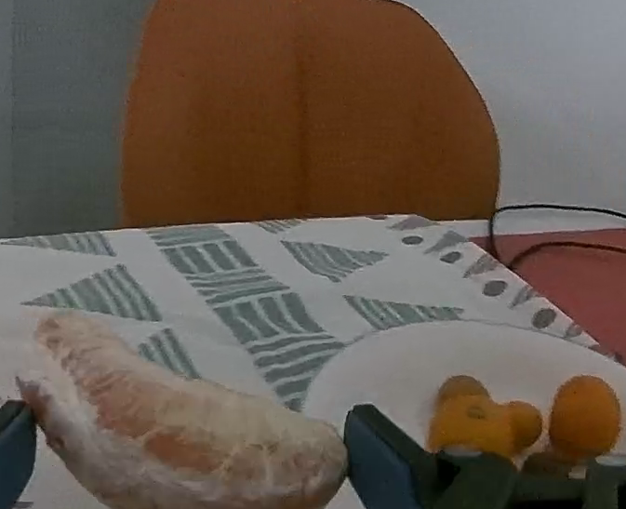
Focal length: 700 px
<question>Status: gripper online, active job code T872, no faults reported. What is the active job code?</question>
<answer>The active job code is T872.</answer>
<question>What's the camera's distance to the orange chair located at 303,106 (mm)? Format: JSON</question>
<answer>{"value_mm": 778}</answer>
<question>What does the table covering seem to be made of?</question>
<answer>Fabric or plastic sheet</answer>
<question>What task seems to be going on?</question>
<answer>The gripper seems to be picking up or moving a peeled citrus segment.</answer>
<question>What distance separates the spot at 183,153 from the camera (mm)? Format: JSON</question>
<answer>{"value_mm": 650}</answer>
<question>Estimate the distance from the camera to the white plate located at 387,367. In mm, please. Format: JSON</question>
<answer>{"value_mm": 317}</answer>
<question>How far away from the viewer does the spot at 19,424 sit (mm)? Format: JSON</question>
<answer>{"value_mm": 126}</answer>
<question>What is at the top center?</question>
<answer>It is the orange-brown back of a chair.</answer>
